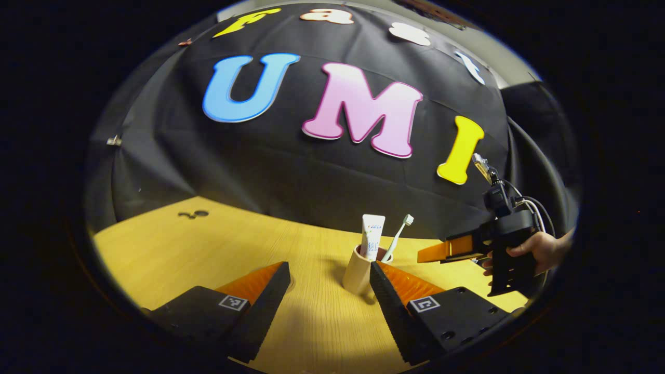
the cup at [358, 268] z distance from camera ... 0.25 metres
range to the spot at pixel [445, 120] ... 0.46 metres
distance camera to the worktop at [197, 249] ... 0.26 metres
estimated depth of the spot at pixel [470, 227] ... 0.62 metres
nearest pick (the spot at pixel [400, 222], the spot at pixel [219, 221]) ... the spot at pixel [219, 221]
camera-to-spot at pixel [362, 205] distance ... 0.57 metres
